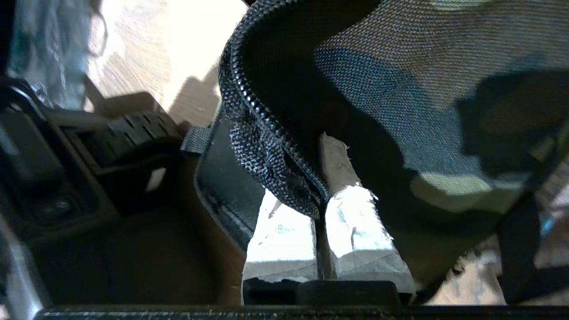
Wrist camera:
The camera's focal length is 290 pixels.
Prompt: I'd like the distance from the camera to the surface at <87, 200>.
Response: About 0.284 meters.

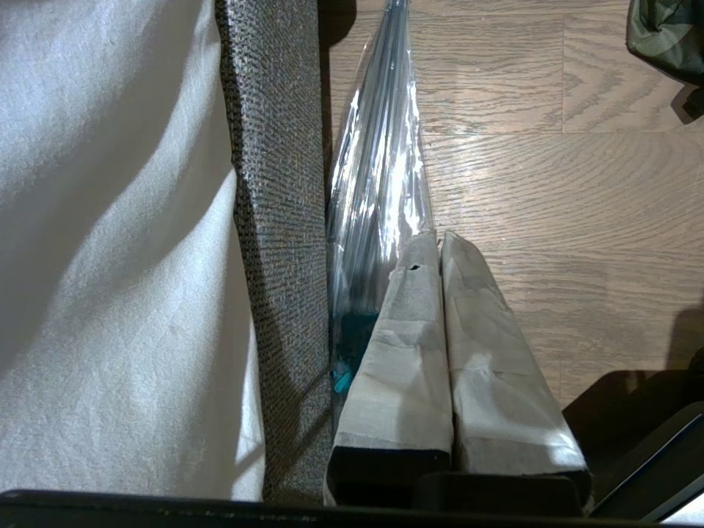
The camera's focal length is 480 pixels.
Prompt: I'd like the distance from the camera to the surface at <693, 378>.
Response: About 0.504 meters.

